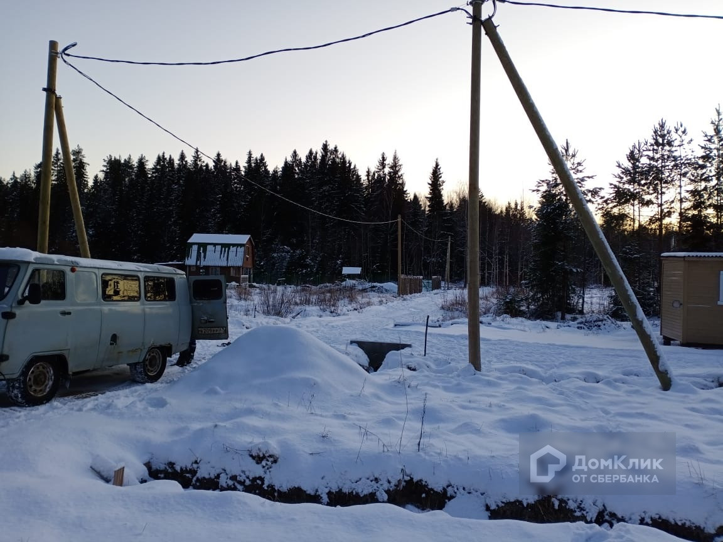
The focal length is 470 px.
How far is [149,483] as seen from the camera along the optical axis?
3910 mm

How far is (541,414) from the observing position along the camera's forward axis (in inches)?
237

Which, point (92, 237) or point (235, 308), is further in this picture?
point (92, 237)

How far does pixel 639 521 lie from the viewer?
389cm

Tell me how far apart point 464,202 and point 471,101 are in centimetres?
5912

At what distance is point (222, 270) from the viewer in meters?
48.6

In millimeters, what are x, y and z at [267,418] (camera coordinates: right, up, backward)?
(-1145, -1796, -5750)

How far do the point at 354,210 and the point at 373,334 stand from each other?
52764mm

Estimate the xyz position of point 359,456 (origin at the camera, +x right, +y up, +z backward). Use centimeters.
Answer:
(-2, -185, -471)

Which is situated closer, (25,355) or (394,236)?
(25,355)

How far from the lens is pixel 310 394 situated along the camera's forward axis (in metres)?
6.59

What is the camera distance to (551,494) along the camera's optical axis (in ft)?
13.8

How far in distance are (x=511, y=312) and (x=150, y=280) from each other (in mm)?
16519

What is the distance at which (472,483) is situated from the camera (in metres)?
4.39

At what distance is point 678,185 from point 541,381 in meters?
27.1

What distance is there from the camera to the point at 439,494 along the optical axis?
14.4 ft

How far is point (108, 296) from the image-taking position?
7.81m

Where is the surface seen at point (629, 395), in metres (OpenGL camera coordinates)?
(4.10, -1.91, -7.22)

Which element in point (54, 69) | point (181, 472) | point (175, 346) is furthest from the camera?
point (54, 69)

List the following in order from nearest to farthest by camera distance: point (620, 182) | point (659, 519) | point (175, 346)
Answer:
point (659, 519), point (175, 346), point (620, 182)

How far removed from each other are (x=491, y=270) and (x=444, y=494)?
62.1m

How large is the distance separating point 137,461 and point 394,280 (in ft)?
164

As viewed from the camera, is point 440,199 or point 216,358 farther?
point 440,199
